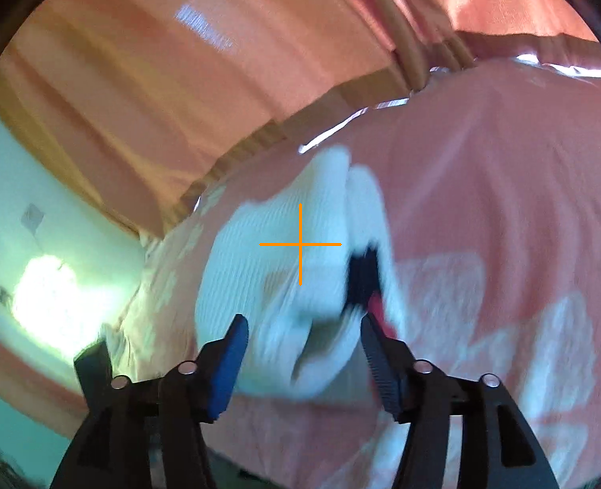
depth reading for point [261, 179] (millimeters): 515
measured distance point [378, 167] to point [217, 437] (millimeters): 416
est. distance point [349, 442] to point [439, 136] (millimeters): 359
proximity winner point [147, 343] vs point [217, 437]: point [217, 437]
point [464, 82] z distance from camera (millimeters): 275
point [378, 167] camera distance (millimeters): 311
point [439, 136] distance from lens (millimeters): 265
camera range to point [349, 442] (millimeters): 147
